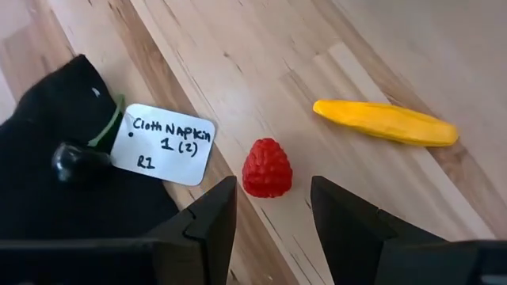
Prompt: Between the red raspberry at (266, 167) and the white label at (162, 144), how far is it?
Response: roughly 5.8cm

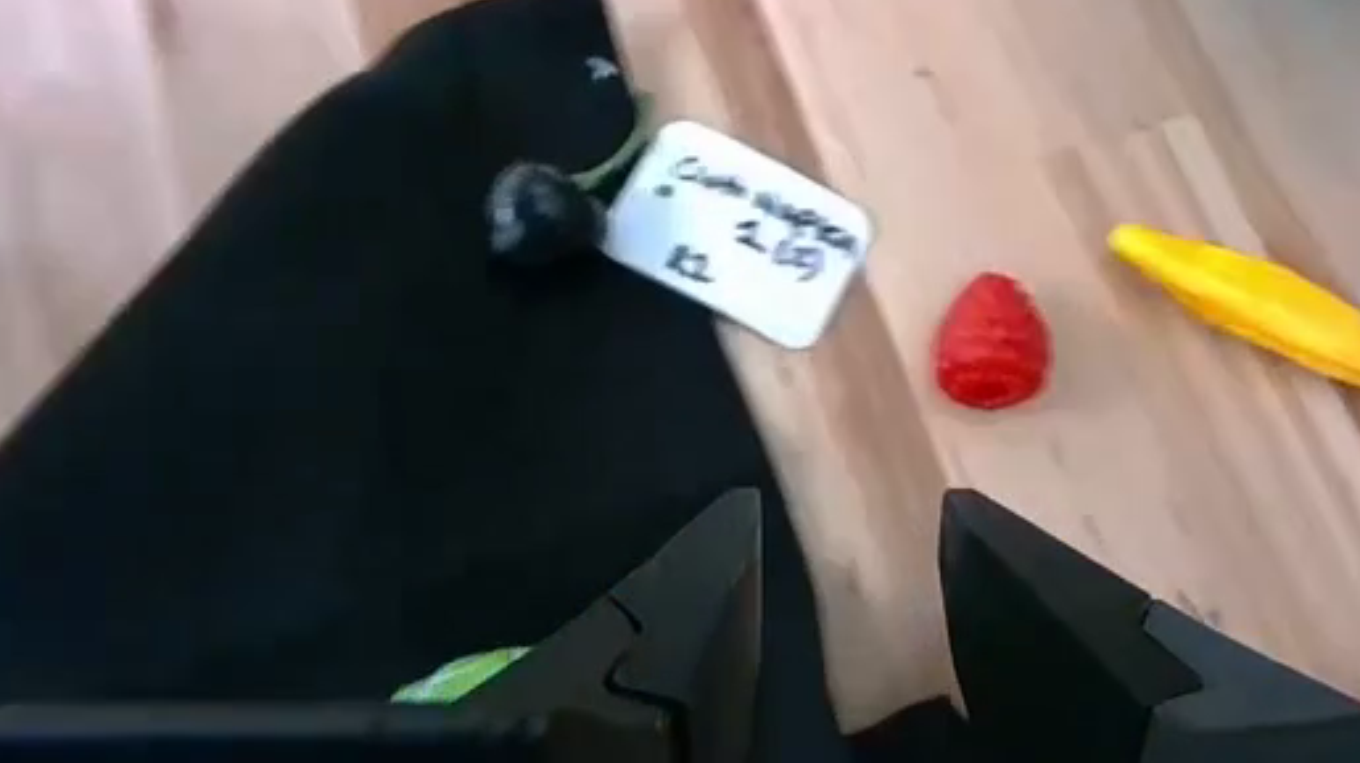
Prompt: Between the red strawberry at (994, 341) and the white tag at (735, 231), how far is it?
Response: roughly 5.9cm

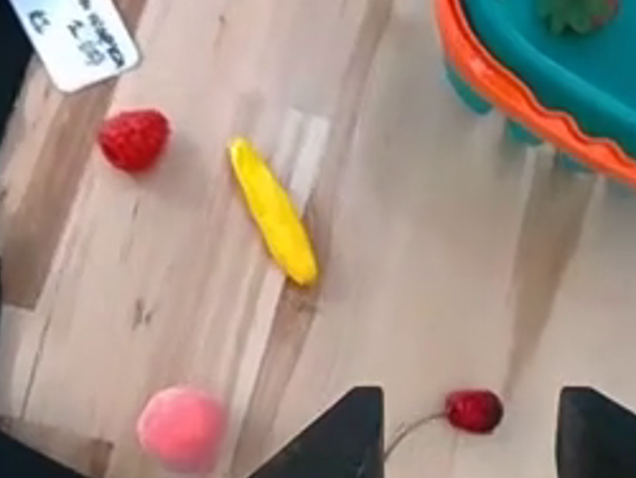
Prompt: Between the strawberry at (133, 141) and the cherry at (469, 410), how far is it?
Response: roughly 17.2cm

